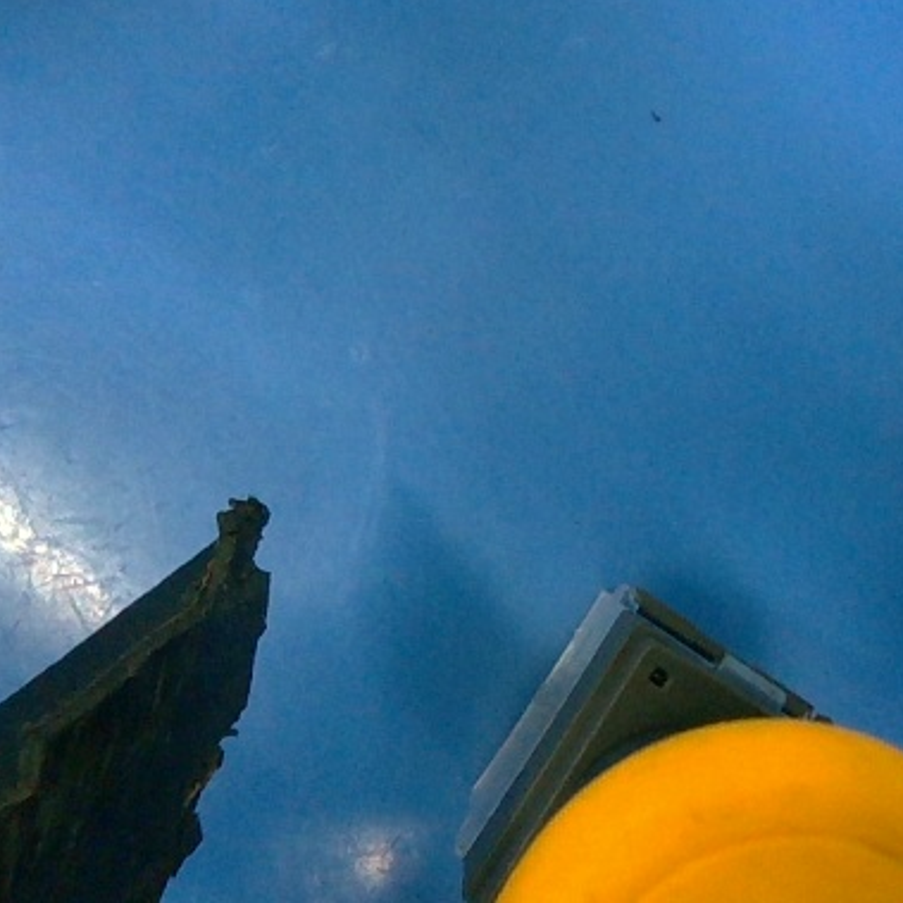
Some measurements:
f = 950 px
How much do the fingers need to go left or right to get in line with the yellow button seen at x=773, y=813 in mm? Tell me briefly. About 6mm to the right.
